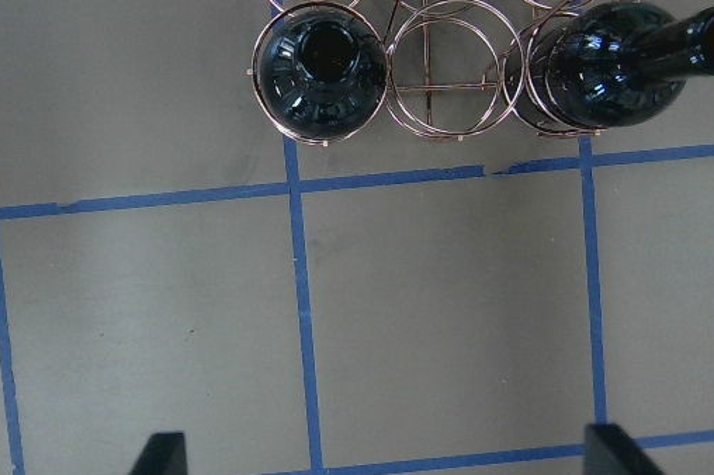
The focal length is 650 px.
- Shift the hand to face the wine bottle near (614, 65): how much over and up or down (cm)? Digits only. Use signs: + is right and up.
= [14, 11]
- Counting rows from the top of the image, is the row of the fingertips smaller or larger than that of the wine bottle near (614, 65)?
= larger
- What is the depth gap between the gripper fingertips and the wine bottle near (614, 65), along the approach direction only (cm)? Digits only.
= 20
